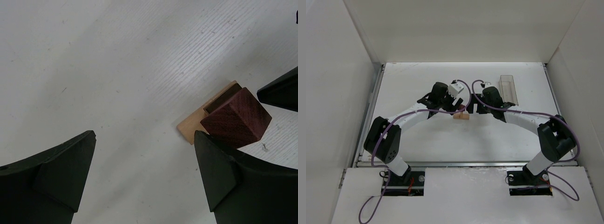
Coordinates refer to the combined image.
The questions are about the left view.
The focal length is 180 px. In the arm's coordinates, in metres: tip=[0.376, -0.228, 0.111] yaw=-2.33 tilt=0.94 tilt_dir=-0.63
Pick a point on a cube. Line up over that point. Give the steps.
Cube: pixel (235, 117)
Going straight down, the gripper lands at: (158, 129)
Error right in the picture: about 0.065 m
Error up in the picture: about 0.013 m
Picture right, in the arm's axes = (cos(yaw), sin(yaw)) = (cos(-2.33), sin(-2.33)) = (-0.688, -0.725)
Picture up, in the arm's axes = (-sin(yaw), cos(yaw)) = (0.725, -0.688)
Move = error right * picture right + error up * picture up = 0.065 * (-0.688, -0.725) + 0.013 * (0.725, -0.688) = (-0.035, -0.056) m
Goal = tip + move = (0.376, -0.228) + (-0.035, -0.056) = (0.341, -0.284) m
Distance to move = sqrt((-0.035)^2 + (-0.056)^2) = 0.066 m
Already lined up (within 0.02 m)? 0.066 >= 0.02, so no
